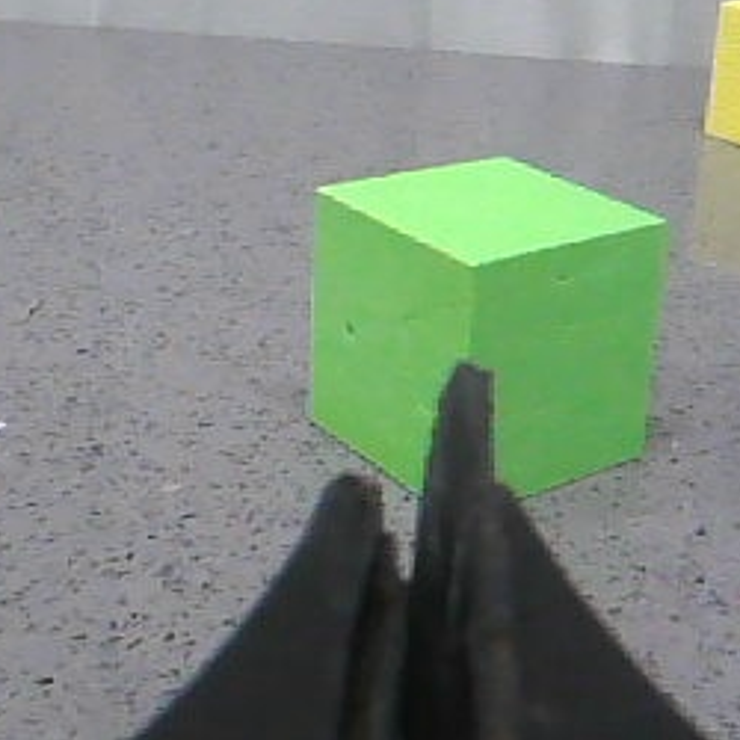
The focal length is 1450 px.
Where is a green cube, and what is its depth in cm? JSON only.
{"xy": [486, 324], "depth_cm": 30.8}
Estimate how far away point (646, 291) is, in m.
0.339
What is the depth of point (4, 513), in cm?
31.5
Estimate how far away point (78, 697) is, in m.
0.258
